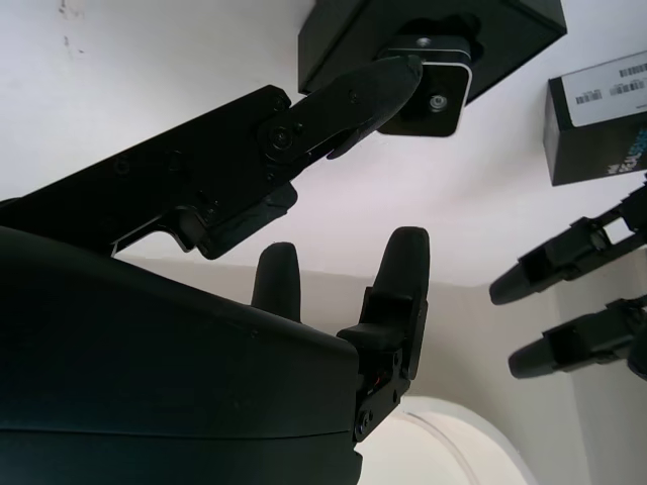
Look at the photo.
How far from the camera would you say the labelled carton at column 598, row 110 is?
approximately 0.236 m
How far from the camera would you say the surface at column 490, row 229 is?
approximately 0.547 m
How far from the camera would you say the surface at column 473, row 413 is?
approximately 0.790 m
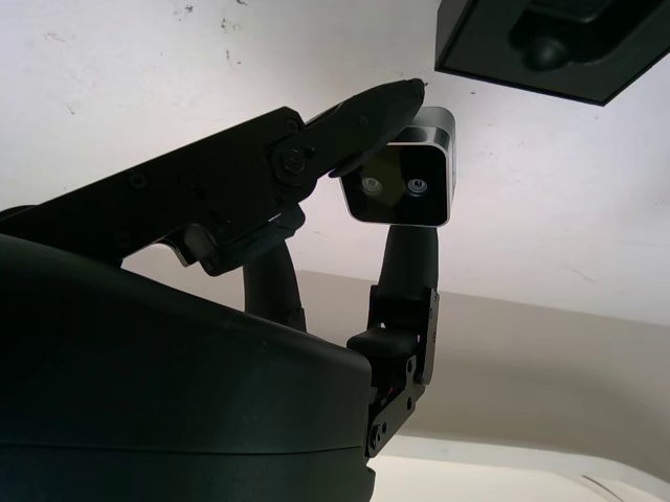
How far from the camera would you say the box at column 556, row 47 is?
approximately 0.172 m
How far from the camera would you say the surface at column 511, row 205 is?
approximately 0.385 m
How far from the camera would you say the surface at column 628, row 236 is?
approximately 0.420 m
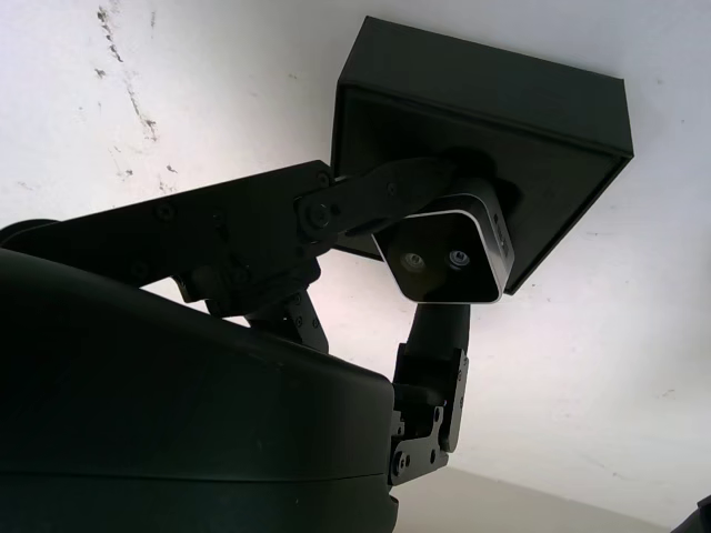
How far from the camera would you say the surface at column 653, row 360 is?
approximately 0.278 m
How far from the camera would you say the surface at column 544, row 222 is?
approximately 0.150 m
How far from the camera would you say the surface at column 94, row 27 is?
approximately 0.174 m
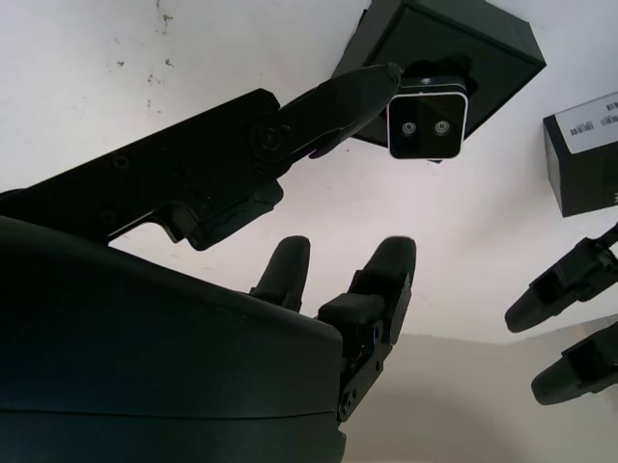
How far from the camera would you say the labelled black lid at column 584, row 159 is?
approximately 0.258 m
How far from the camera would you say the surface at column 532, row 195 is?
approximately 0.362 m
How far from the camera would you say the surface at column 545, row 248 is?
approximately 0.461 m
